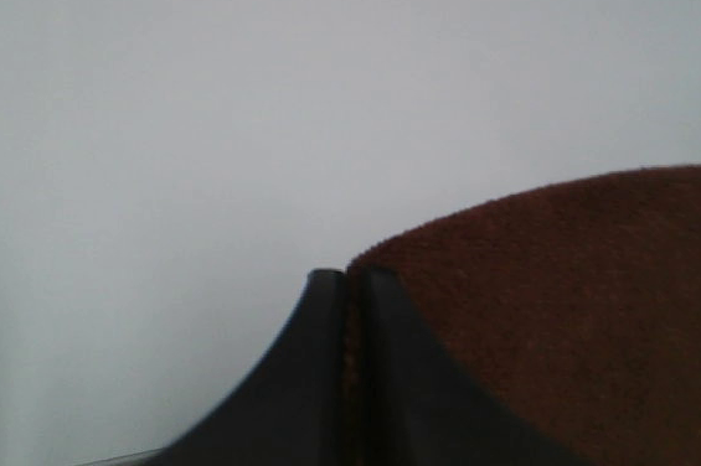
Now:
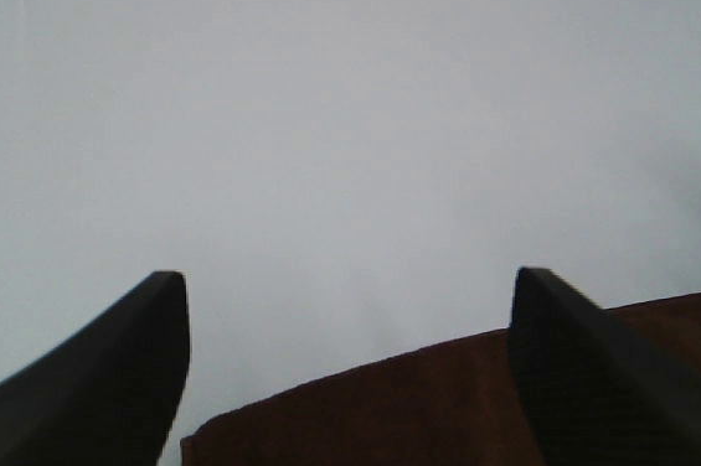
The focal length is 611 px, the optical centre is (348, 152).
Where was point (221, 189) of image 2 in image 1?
[265, 119]
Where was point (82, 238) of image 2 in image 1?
[122, 156]
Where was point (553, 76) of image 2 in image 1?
[612, 35]
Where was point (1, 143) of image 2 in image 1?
[39, 55]
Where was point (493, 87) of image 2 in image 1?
[549, 41]
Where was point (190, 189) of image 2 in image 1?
[233, 117]
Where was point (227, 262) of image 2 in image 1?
[272, 192]
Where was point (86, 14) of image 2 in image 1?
out of view
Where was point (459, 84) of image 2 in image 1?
[513, 36]
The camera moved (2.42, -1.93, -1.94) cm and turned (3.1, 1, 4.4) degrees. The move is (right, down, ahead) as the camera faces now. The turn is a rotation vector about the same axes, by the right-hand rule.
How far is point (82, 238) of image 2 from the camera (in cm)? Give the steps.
Match in image 1: (122, 156)
Lens distortion: small
Without the rotation = (122, 156) rotated by (-3.1, -1, -4.4) degrees = (111, 207)
Shift in y = 207 - 238 = -31 px
Pixels from centre = 207 - 152 = 55 px
Depth = (focal length * move down - pixels from centre * move ahead) / shift = (611 * (-1.93) - 55 * (-1.94)) / (-31) = (-1179.23 - (-106.7)) / (-31) = -1072.53 / (-31) = 34.6 cm
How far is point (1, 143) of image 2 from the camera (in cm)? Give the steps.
Match in image 1: (39, 55)
Lens distortion: small
Without the rotation = (39, 55) rotated by (-3.1, -1, -4.4) degrees = (22, 112)
Shift in y = 112 - 143 = -31 px
Pixels from centre = 112 - 152 = -40 px
Depth = (focal length * move down - pixels from centre * move ahead) / shift = (611 * (-1.93) - (-40) * (-1.94)) / (-31) = (-1179.23 - 77.6) / (-31) = -1256.83 / (-31) = 40.5 cm
